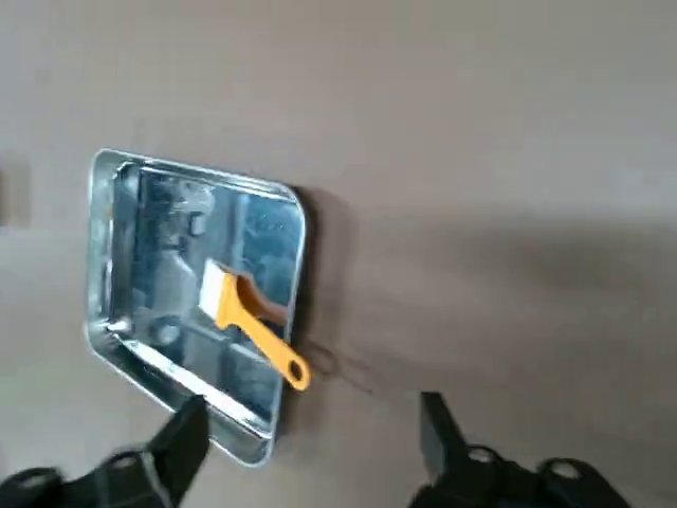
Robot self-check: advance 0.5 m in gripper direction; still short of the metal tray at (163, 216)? nope
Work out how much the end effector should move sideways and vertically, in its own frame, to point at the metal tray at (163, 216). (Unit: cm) left 15, up 6
